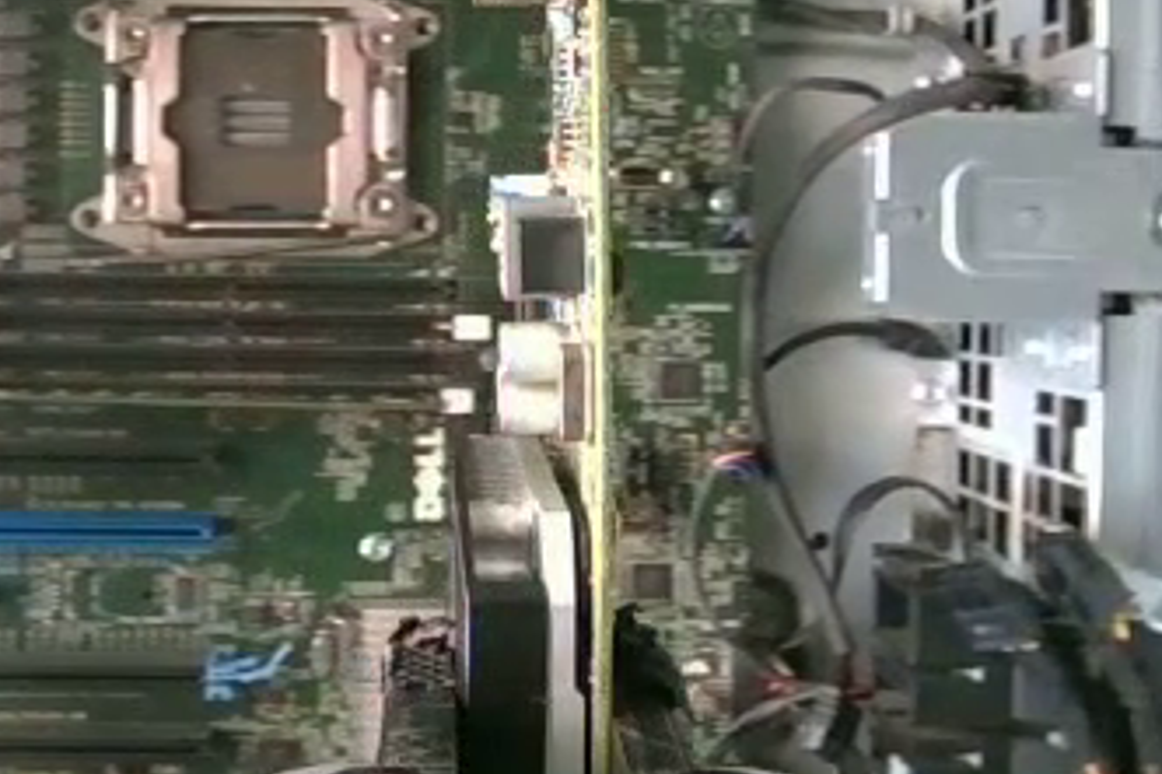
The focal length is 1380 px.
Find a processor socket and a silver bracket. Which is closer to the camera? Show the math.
Processor socket: at (253, 120), depth ≈ 39.1 cm
Silver bracket: at (1002, 215), depth ≈ 31.9 cm
Comparison: 31.9 < 39.1
Closer: silver bracket
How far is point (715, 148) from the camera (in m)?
0.398
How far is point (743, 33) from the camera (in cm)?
39.9
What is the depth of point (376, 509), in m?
0.395
